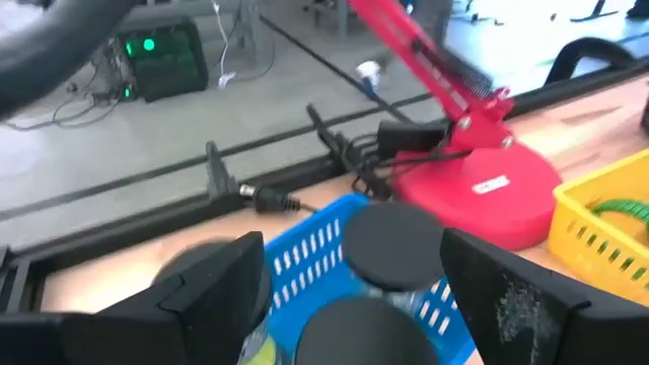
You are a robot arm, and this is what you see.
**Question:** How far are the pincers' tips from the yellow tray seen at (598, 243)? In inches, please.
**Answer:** About 7.4 in

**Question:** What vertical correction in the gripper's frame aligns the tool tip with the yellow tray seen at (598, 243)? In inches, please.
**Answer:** 1.9 in down

